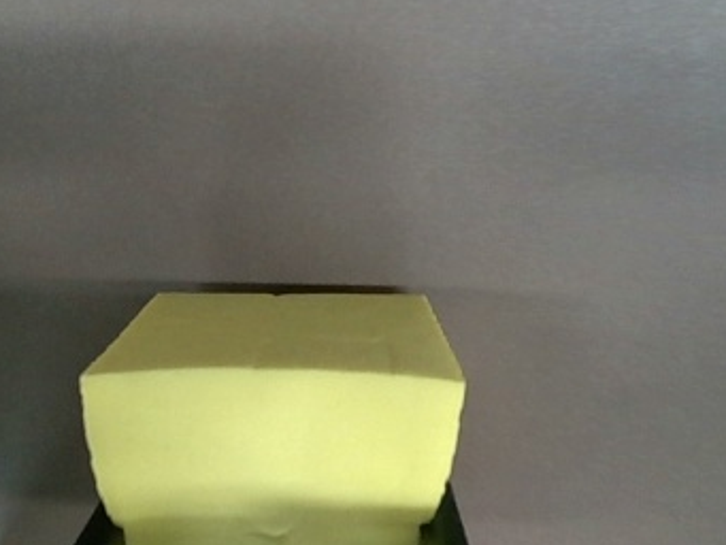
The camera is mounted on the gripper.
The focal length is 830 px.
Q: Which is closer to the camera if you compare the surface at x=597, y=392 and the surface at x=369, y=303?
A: surface at x=369, y=303
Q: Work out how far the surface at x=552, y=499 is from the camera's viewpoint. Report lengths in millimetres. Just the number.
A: 217
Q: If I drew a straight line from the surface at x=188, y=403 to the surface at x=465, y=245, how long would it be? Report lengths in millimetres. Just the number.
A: 88
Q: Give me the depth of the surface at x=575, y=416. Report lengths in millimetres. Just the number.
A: 210
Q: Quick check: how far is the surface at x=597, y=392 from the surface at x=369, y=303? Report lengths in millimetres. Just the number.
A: 69
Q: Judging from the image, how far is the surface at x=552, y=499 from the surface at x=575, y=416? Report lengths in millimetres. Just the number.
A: 24
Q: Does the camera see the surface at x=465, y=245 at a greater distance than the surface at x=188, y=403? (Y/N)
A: Y
